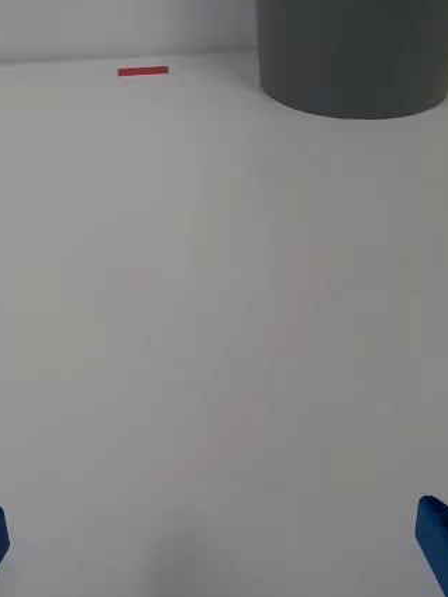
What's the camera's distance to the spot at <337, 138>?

Roughly 408mm.

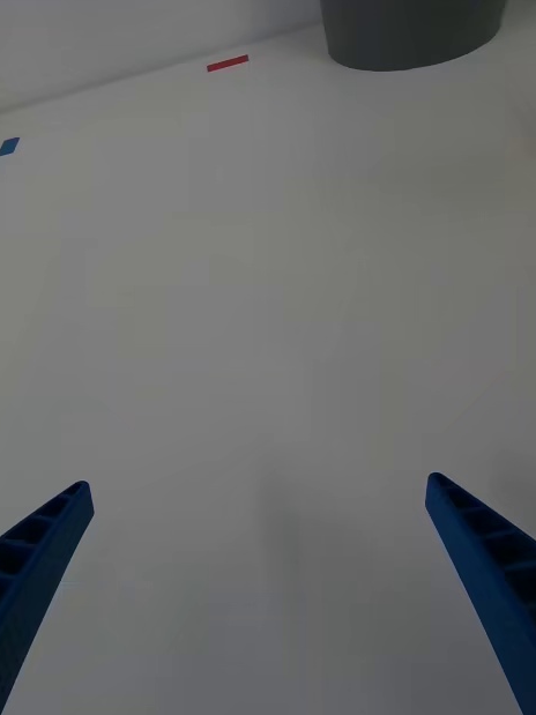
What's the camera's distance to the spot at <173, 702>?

Roughly 146mm.

